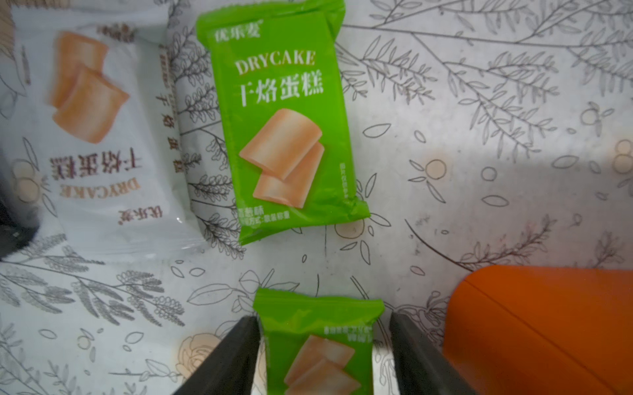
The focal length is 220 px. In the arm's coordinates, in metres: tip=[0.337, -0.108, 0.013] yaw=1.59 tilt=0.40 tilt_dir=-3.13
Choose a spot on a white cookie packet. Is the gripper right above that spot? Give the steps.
White cookie packet: pixel (95, 63)
Going straight down, the gripper lands at: (320, 324)
Offset right in the image ≈ -0.072 m
Offset up in the image ≈ 0.093 m
Image right, in the arm's axes = (cos(yaw), sin(yaw)) = (cos(1.59), sin(1.59)) = (-0.019, 1.000)
Image up, in the arm's axes = (-sin(yaw), cos(yaw)) = (-1.000, -0.019)
Move = offset right × image right + offset up × image up = -0.072 × (-0.019, 1.000) + 0.093 × (-1.000, -0.019) = (-0.092, -0.074) m
Target = tip + move = (0.337, -0.108) + (-0.092, -0.074) = (0.245, -0.182) m
Length of the move = √((-0.092)² + (-0.074)²) = 0.118 m
Lined up (within 0.02 m)? 0.118 ≥ 0.02, so no
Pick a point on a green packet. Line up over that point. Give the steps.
Green packet: pixel (269, 43)
Going straight down, the gripper lands at: (320, 324)
Offset right in the image ≈ -0.016 m
Offset up in the image ≈ 0.101 m
Image right, in the arm's axes = (cos(yaw), sin(yaw)) = (cos(1.59), sin(1.59)) = (-0.019, 1.000)
Image up, in the arm's axes = (-sin(yaw), cos(yaw)) = (-1.000, -0.019)
Move = offset right × image right + offset up × image up = -0.016 × (-0.019, 1.000) + 0.101 × (-1.000, -0.019) = (-0.101, -0.018) m
Target = tip + move = (0.337, -0.108) + (-0.101, -0.018) = (0.236, -0.126) m
Length of the move = √((-0.101)² + (-0.018)²) = 0.103 m
Lined up before the move (within 0.02 m)? 0.103 ≥ 0.02, so no
